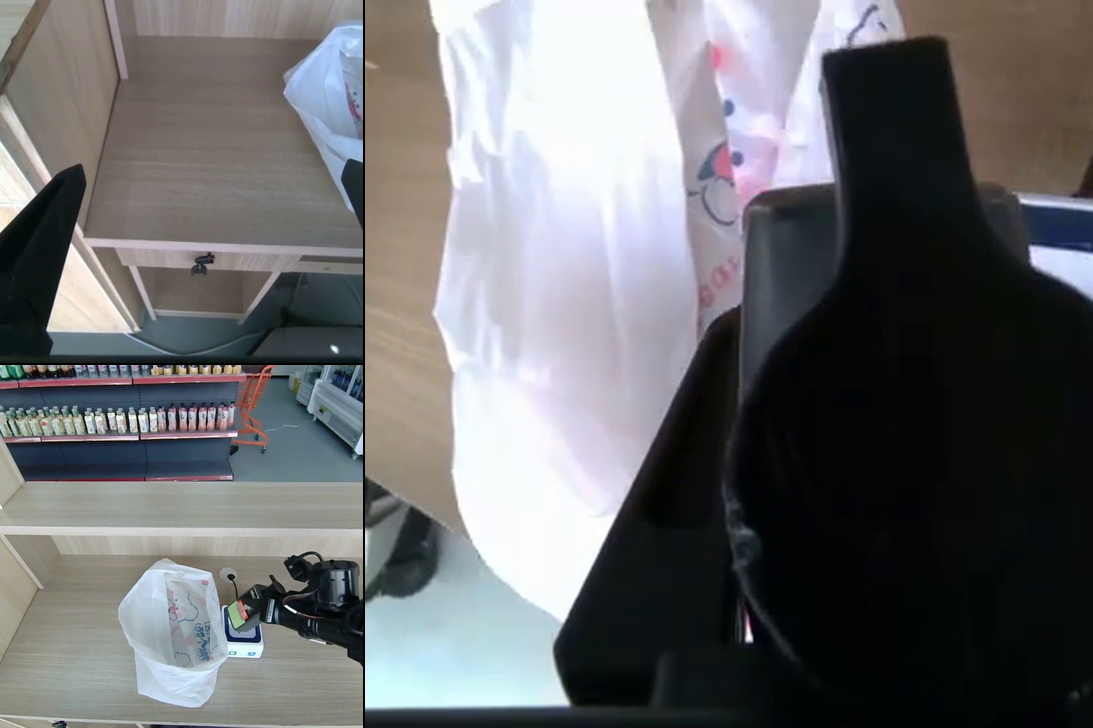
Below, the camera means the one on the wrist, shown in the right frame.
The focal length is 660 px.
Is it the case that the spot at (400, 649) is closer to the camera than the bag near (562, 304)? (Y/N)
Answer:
N
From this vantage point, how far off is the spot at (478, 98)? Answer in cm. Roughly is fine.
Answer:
about 34 cm
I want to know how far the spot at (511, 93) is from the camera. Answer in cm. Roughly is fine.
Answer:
about 33 cm
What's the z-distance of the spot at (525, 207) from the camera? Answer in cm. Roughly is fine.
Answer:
about 36 cm
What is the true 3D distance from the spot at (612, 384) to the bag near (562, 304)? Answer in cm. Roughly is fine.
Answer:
about 5 cm
